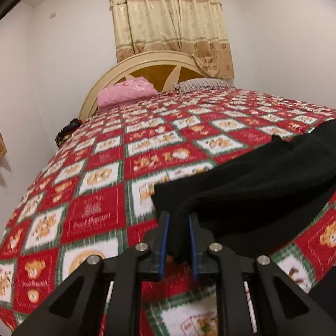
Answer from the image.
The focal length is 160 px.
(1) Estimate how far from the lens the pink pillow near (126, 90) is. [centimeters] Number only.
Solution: 132.4
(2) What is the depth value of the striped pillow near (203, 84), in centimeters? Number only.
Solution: 153.8
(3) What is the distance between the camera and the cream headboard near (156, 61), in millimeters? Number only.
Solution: 1565
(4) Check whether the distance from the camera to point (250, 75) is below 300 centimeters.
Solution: Yep.
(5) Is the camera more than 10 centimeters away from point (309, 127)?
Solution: Yep.
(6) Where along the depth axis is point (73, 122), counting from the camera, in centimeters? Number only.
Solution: 154.5
